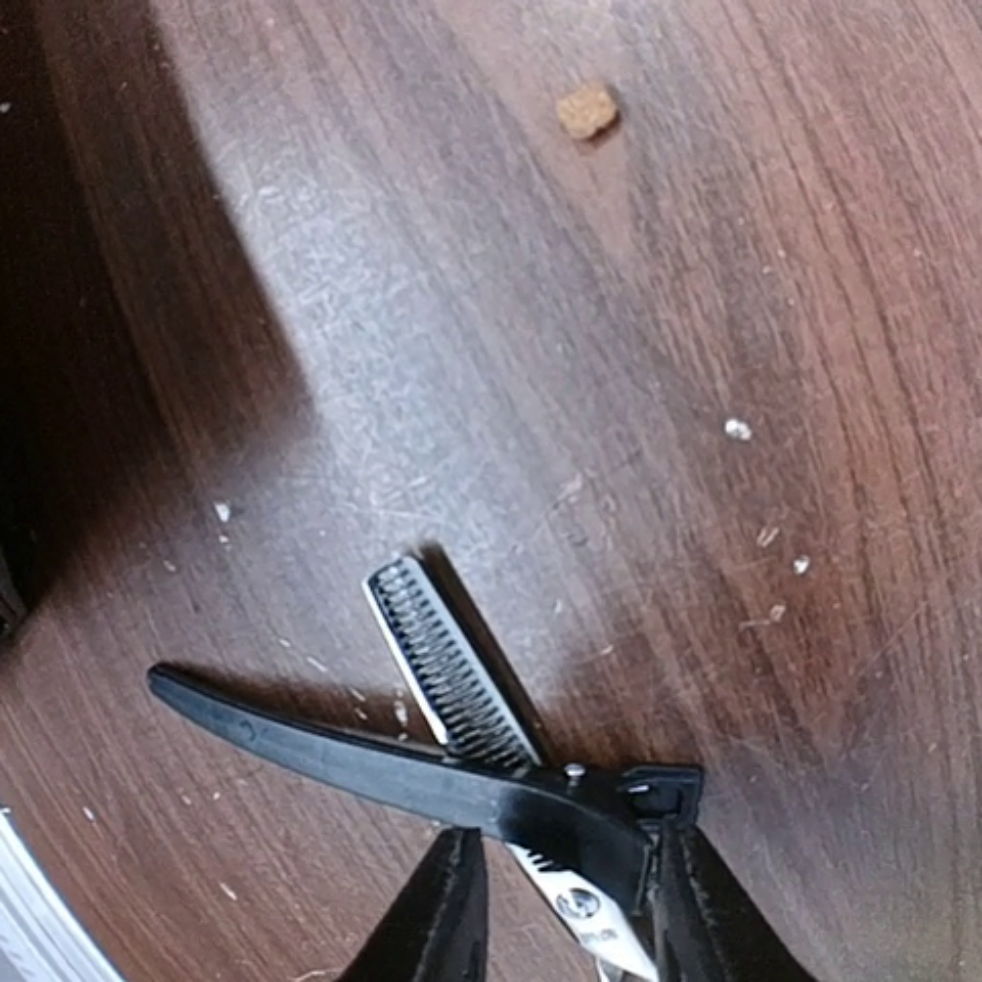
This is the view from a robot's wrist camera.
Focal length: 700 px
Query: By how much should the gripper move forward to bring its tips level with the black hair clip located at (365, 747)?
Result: 22 millimeters
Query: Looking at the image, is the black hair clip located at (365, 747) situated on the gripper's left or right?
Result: left
